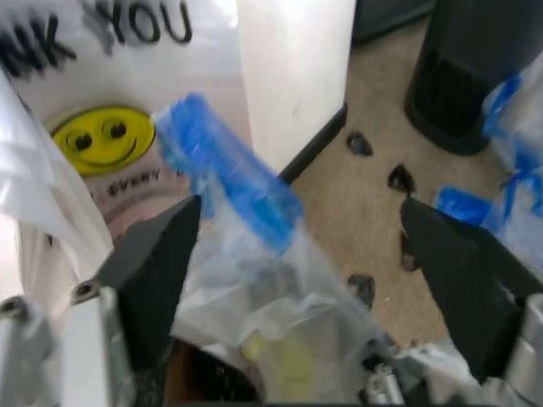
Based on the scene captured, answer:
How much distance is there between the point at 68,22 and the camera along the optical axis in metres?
0.244

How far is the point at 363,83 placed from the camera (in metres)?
0.868

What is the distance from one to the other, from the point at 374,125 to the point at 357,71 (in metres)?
0.173

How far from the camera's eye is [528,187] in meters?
0.530

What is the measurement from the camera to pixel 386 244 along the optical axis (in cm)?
63.6

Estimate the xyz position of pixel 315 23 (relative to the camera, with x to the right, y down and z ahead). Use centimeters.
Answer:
(7.9, -24.3, 53.0)

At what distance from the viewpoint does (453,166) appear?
2.325 ft

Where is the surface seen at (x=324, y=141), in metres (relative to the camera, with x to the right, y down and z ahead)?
(0.134, -0.118, 0.749)

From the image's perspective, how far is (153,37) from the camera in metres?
0.276

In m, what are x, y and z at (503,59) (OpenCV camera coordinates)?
(0.449, -0.209, 0.563)

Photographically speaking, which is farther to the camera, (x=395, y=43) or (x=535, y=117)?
(x=395, y=43)

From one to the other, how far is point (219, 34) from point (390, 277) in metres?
0.490

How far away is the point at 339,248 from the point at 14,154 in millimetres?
561

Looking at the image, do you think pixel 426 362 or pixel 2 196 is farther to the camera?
pixel 426 362

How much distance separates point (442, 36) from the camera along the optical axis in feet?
2.042

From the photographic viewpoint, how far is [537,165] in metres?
0.535

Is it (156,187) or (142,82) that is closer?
(142,82)

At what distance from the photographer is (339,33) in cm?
60.1

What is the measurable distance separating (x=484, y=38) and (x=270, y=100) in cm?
42.5

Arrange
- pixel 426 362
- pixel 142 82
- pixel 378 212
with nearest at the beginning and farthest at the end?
pixel 426 362, pixel 142 82, pixel 378 212

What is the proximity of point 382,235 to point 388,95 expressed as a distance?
1.172ft

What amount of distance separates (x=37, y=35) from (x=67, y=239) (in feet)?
0.414

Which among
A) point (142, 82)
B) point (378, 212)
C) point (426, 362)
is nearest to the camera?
point (426, 362)
